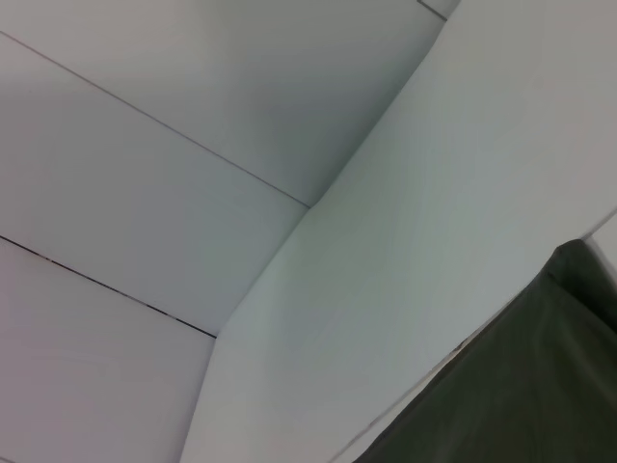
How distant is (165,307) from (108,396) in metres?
0.221

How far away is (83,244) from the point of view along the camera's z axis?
3.761 ft

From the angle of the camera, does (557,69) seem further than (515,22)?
No

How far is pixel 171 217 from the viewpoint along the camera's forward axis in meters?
1.111

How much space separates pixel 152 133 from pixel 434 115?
1.649 ft

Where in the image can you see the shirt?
(511, 387)

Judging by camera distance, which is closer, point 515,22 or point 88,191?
point 515,22

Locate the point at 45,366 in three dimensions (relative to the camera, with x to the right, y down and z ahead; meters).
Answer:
(-0.483, 0.240, 1.061)

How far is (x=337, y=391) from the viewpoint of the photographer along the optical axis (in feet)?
1.955

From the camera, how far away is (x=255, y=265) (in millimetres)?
1184

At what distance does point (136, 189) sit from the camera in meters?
1.074

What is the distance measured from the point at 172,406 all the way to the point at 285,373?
47.9cm

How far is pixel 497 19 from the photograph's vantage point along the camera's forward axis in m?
0.711

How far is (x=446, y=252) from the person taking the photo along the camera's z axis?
53.4cm

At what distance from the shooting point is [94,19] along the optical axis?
893 mm

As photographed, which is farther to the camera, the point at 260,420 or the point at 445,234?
the point at 260,420

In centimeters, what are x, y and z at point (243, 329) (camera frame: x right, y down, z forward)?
(-13.5, 18.5, 111.5)

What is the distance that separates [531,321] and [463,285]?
0.108 meters
